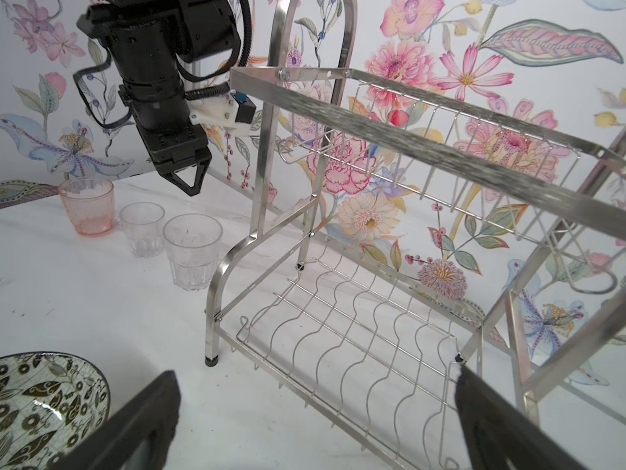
Q: If the gripper were to line up with the dish rack at [354, 335], would it shift left or right? Tell me briefly.
A: Looks like right.
Q: Need the left-right offset of the patterned bowl at [8, 415] wrt the fingertips. I need it in inches. Tell me briefly.
A: It's 9.9 inches to the left.
Q: What up/down adjustment of the end effector, in its own frame, centers it on the patterned bowl at [8, 415] (inches)? Tell me briefly.
A: Should be 5.9 inches down.
Q: Report the distance the patterned bowl at [8, 415] lies ahead of the fingertips along the gripper's heading. I need it in inches. Tell me briefly.
A: 3.3 inches in the pointing direction.
Q: What's the remaining forward stroke to the dish rack at [354, 335] (inches)? Tell me briefly.
A: About 10.5 inches, forward only.
